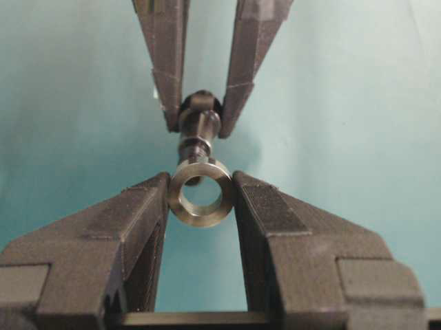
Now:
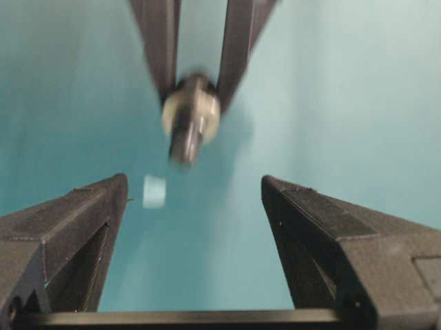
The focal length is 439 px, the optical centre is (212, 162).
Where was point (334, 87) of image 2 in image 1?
[334, 132]
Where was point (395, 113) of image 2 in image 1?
[397, 158]
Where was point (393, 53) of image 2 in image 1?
[390, 100]
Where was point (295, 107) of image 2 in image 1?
[295, 151]
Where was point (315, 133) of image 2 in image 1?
[317, 178]
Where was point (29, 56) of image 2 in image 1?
[23, 97]
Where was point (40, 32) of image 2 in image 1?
[37, 74]
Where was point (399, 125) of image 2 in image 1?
[401, 170]
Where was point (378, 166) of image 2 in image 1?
[383, 212]
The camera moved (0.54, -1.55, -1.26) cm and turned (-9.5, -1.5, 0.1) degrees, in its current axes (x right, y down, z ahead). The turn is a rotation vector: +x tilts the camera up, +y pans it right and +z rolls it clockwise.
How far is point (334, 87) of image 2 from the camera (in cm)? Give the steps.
Same point in image 1: (334, 132)
Lens distortion: small
With the camera's turn undone = (334, 132) rotated by (9.5, 1.5, -0.1) degrees = (350, 57)
Shift in y = 57 - 87 = -30 px
Pixels from centre = 57 - 162 = -105 px
Depth = (focal length * move down - pixels from centre * move ahead) / shift = (439 * (-1.55) - (-105) * (-1.26)) / (-30) = (-680.45 - 132.3) / (-30) = -812.75 / (-30) = 27.1 cm
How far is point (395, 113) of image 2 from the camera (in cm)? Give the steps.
Same point in image 1: (397, 158)
Lens distortion: small
With the camera's turn undone = (397, 158) rotated by (9.5, 1.5, -0.1) degrees = (414, 84)
Shift in y = 84 - 113 = -29 px
Pixels from centre = 84 - 162 = -78 px
Depth = (focal length * move down - pixels from centre * move ahead) / shift = (439 * (-1.55) - (-78) * (-1.26)) / (-29) = (-680.45 - 98.28) / (-29) = -778.73 / (-29) = 26.9 cm
